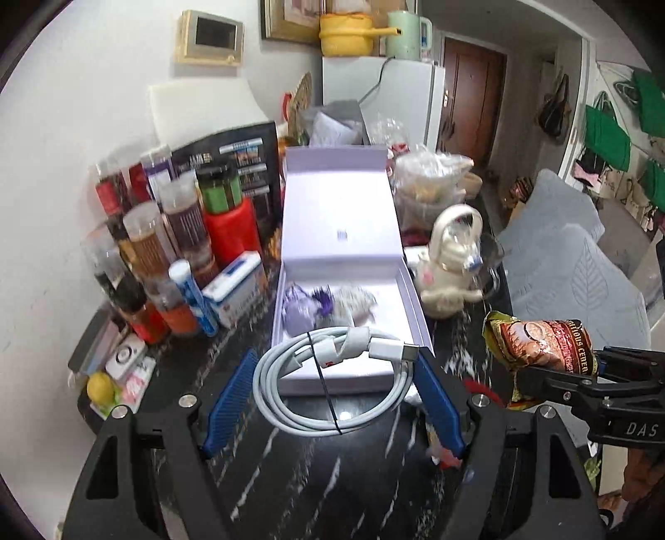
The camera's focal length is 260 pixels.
Find out if pixel (170, 307) is farther than 20cm from the camera
A. Yes B. No
A
Find out if pixel (175, 202) is farther than 60cm from the camera
A. No B. Yes
A
Find out if pixel (328, 298) is farther than 100cm from the camera
A. Yes B. No
B
Find out if pixel (315, 477) is farther than 40cm from the camera
A. No B. Yes
A
Find out if pixel (498, 161) is farther than 400cm from the camera
A. No B. Yes
A
Find out if pixel (352, 381) is farther than 50cm from the camera
A. Yes B. No
B
I'm wondering how far pixel (269, 166) is from pixel (170, 307).
A. 32.4cm B. 52.1cm C. 83.6cm
A
I'd like the distance from the camera to pixel (269, 166).
A. 23.7cm B. 46.7cm
B
